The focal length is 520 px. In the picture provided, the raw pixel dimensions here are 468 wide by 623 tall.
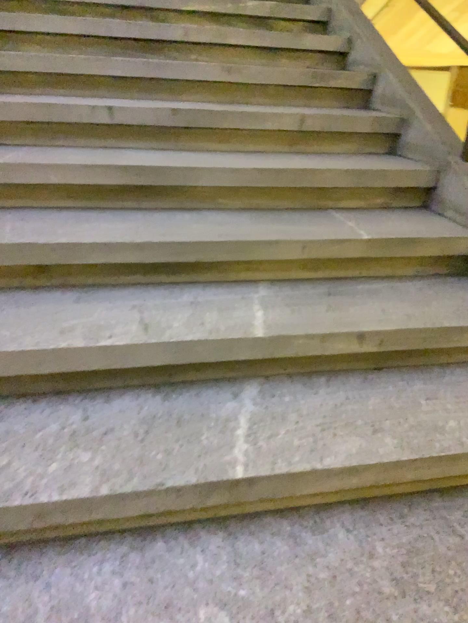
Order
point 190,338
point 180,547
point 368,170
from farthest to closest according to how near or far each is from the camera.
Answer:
point 368,170, point 190,338, point 180,547

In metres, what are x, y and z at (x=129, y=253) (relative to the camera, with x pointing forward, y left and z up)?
(1.50, 0.30, 0.15)

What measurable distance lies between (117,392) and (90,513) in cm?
34

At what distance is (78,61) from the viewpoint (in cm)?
225

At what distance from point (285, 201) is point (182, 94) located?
708 millimetres

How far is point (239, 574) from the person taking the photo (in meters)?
1.04

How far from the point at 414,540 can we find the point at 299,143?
1.57 metres

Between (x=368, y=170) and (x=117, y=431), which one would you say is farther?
(x=368, y=170)

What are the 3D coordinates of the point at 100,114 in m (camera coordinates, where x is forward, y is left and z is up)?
(1.93, 0.49, 0.70)

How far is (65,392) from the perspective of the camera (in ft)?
4.25

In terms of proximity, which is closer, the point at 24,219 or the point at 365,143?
the point at 24,219

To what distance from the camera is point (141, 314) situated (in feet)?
4.55

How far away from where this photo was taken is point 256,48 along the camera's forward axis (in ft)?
8.45

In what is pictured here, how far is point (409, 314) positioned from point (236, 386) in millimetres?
533

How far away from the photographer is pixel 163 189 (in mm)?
1855

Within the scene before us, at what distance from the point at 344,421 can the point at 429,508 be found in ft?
0.91

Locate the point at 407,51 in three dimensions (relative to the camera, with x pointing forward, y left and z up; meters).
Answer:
(3.44, -1.15, 1.67)

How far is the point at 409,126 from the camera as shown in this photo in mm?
2141

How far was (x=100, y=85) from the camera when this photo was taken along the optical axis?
2.23 metres

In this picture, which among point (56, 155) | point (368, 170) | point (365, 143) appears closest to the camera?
point (56, 155)

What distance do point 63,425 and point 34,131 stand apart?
3.94 feet

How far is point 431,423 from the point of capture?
4.17ft
